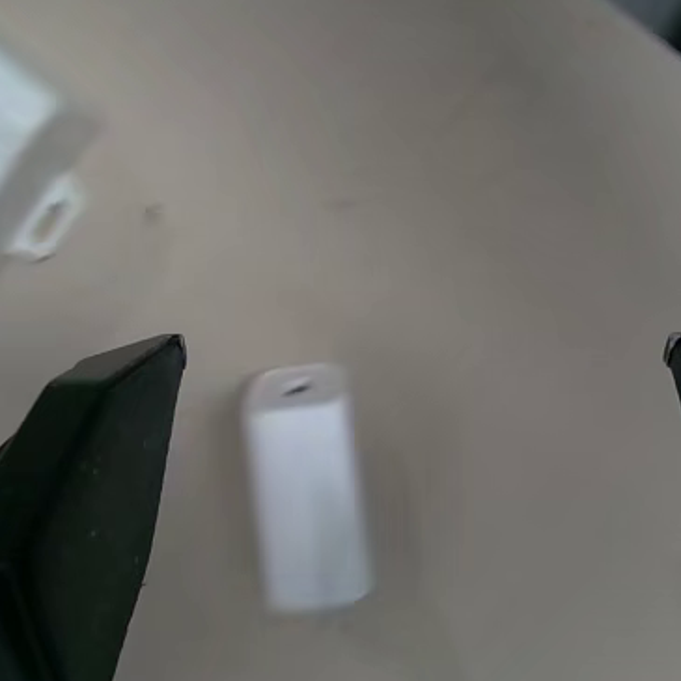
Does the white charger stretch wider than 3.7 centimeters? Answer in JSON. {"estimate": false}
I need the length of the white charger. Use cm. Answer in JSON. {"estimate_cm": 6}
